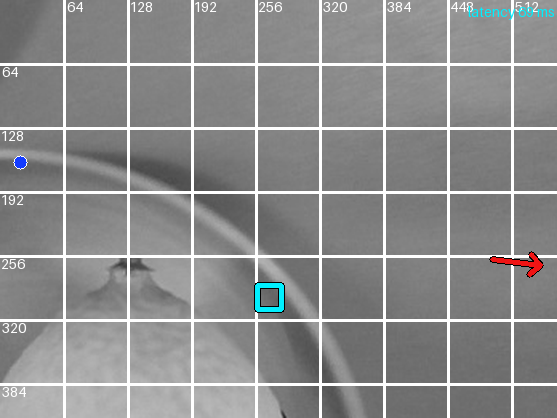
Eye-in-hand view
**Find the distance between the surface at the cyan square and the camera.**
Roughly 0.188 meters.

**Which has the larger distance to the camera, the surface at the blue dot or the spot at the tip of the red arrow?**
The spot at the tip of the red arrow is more distant.

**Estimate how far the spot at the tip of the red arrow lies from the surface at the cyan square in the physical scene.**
I'd say 0.082 meters.

